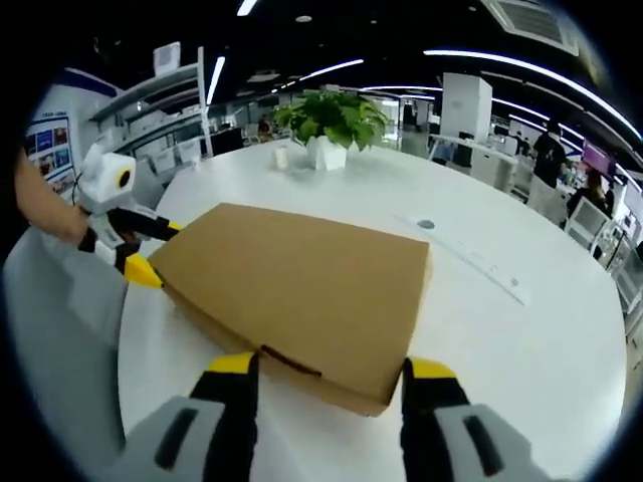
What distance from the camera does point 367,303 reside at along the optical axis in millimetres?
130

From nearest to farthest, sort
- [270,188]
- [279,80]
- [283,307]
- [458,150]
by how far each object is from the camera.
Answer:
[283,307], [270,188], [458,150], [279,80]

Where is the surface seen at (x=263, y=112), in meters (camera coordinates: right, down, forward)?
(-2.063, -4.569, 5.252)

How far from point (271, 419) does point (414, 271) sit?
18.0 centimetres

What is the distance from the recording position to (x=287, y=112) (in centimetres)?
57.9

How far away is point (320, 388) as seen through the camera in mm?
104

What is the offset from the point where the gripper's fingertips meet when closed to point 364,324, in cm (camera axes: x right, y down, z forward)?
(0.9, -1.7, -1.0)

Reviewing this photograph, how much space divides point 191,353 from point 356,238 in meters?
0.229

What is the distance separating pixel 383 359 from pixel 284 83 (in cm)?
740.9

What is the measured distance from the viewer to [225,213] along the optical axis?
243 millimetres

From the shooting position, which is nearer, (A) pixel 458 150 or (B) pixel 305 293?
(B) pixel 305 293

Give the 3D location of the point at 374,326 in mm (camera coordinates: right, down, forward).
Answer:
(26, 40, 116)

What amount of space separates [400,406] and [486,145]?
5681mm

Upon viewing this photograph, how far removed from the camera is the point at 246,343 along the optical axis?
0.116m

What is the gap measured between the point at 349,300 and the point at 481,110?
5885mm

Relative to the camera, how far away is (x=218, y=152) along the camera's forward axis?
6.886 feet

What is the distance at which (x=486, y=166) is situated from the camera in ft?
6.764

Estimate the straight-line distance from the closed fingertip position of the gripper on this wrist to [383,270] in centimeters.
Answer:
6.0

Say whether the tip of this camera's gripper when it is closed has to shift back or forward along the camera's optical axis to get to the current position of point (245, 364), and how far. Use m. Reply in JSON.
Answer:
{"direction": "back", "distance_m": 0.037}

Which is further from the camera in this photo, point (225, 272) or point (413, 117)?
point (413, 117)

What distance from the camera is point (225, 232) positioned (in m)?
0.208

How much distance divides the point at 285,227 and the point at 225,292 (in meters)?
0.092

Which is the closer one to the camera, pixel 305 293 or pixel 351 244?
pixel 305 293

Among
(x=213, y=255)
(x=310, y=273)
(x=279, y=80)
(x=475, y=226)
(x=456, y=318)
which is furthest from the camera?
(x=279, y=80)

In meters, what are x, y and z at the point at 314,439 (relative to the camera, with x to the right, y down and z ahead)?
(-0.013, 0.157, 0.133)

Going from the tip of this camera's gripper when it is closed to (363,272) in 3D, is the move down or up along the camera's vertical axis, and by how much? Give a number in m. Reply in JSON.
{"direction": "up", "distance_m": 0.045}

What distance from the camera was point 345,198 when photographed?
1.632ft
